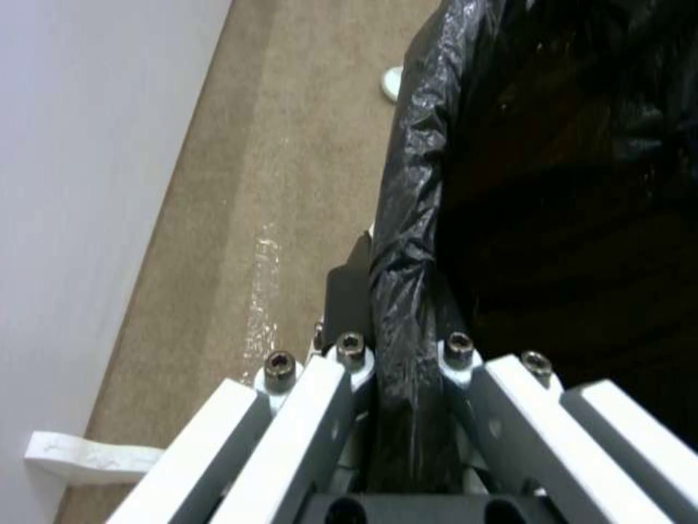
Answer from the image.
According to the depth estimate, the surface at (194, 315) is 59.8 centimeters from the camera.
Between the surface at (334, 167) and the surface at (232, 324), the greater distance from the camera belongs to the surface at (334, 167).
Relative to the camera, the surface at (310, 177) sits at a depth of 74.8 centimeters.
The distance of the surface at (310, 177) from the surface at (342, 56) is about 35.8 centimeters.
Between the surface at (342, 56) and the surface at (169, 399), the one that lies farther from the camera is the surface at (342, 56).
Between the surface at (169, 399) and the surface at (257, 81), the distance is 62.3 centimeters.
